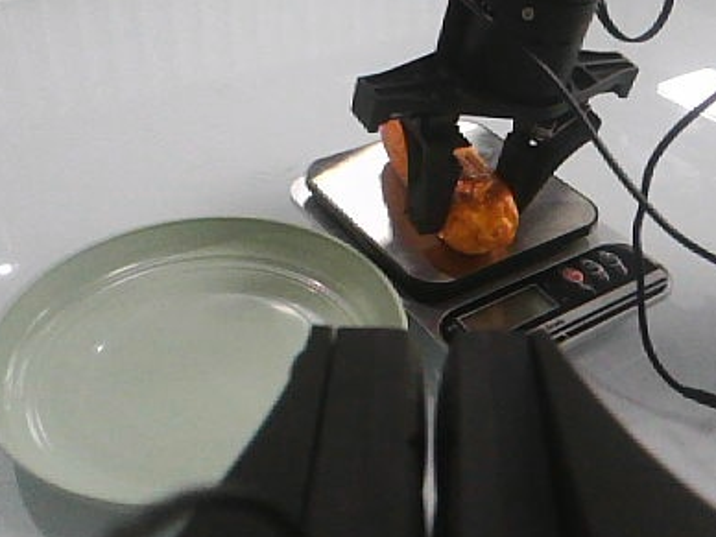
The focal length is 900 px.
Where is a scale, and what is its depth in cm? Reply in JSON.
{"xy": [563, 281], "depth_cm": 49.7}
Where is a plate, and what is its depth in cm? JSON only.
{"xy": [135, 368], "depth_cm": 44.3}
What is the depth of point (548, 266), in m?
0.506
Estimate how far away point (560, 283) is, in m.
0.496
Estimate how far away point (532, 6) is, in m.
0.400
